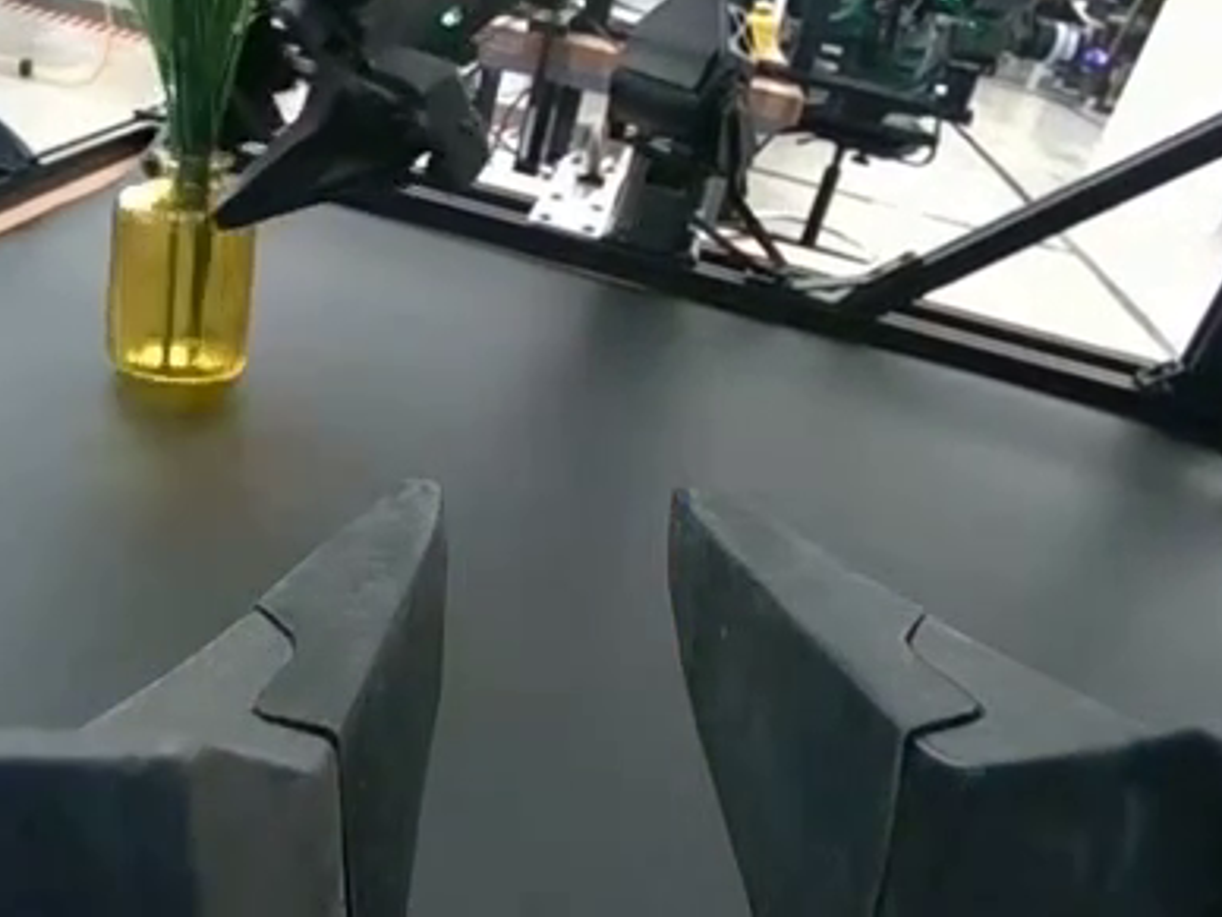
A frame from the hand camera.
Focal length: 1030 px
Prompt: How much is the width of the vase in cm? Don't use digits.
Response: six centimetres

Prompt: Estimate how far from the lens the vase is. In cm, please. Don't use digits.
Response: forty-three centimetres

